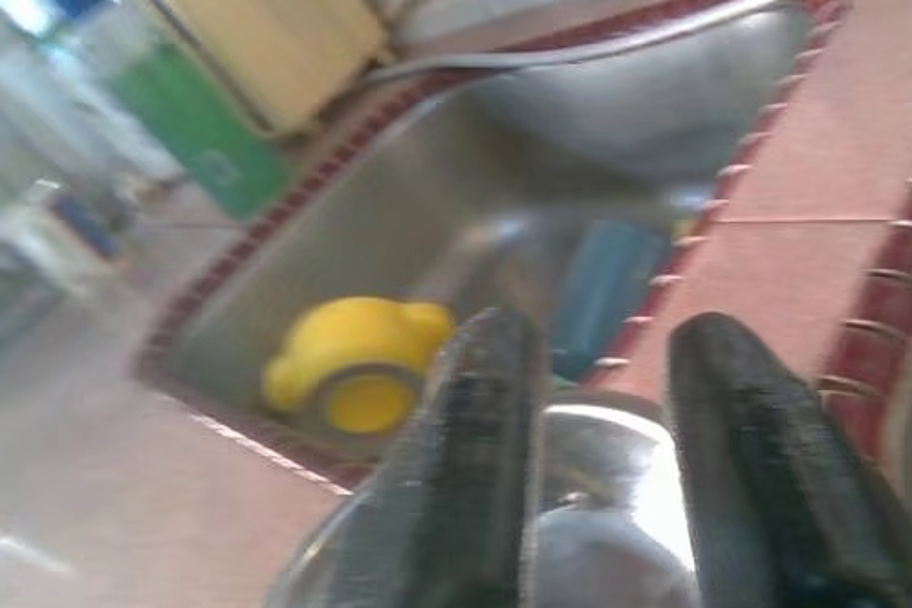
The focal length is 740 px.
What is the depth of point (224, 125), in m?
0.562
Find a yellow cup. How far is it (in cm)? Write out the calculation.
Location: (354, 367)
Endpoints: (284, 335), (422, 378)
Span in pixels = sqrt((422 - 284)^2 + (378 - 335)^2) = 145 px
Physical span ≈ 10.5 cm
Distance = focal length * physical span / span in pixels = 740 * 10.5 / 145 = 53.6 cm
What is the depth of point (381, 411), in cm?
51.0
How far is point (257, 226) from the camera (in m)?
0.570
